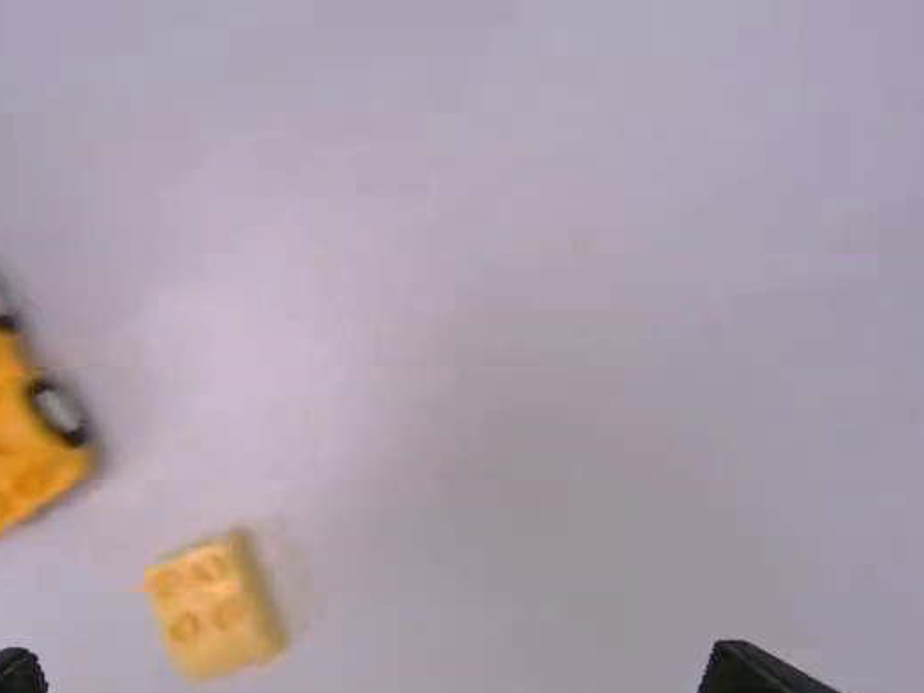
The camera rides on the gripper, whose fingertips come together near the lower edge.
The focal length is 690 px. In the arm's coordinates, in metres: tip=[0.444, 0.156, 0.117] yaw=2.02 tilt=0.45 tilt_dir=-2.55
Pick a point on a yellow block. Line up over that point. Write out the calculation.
Yellow block: at (207, 591)
Spot straight below the gripper: (407, 524)
Gap right in the picture: about -0.067 m
Gap up in the picture: about -0.020 m
Picture right, in the arm's axes = (cos(yaw), sin(yaw)) = (cos(2.02), sin(2.02)) = (-0.434, 0.901)
Picture up, in the arm's axes = (-sin(yaw), cos(yaw)) = (-0.901, -0.434)
Move = gap right * picture right + gap up * picture up = -0.067 * (-0.434, 0.901) + (-0.020) * (-0.901, -0.434) = (0.047, -0.052) m
Goal = tip + move = (0.444, 0.156) + (0.047, -0.052) = (0.491, 0.104) m
Distance to move = sqrt(0.047^2 + (-0.052)^2) = 0.070 m
Already lined up (within 0.02 m)? 0.070 >= 0.02, so no
